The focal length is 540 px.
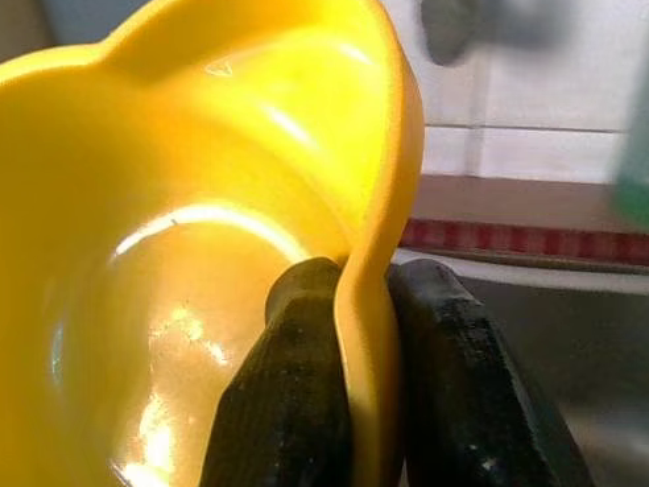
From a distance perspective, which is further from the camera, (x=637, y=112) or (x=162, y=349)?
(x=637, y=112)

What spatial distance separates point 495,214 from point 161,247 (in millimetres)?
254

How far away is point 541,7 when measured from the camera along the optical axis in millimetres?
312

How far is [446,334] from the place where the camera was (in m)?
0.067

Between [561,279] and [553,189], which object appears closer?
[561,279]

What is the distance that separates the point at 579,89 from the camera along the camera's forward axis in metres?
0.333

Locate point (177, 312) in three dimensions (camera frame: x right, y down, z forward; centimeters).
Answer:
(-3.6, 1.7, 12.7)

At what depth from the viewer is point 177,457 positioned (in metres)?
0.121

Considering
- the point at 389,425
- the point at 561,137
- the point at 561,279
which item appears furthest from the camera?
the point at 561,137

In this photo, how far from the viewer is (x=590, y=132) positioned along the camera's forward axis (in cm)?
34.6

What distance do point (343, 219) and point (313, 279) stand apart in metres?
0.028

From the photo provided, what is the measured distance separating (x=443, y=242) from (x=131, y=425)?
231 millimetres

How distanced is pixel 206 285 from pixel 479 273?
0.213 m

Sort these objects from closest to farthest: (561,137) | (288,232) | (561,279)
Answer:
(288,232) < (561,279) < (561,137)

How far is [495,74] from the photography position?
1.108ft

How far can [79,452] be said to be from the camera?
12.9cm

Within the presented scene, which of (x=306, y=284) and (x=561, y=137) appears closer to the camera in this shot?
(x=306, y=284)

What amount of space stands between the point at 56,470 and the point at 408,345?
0.350 feet

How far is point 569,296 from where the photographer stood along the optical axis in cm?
30.1

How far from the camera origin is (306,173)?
0.367 feet

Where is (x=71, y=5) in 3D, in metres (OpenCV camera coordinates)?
(-0.176, -0.165, 0.364)

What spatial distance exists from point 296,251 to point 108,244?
0.052 meters

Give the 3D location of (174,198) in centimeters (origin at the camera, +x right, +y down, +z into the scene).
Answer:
(-3.7, -1.1, 13.0)
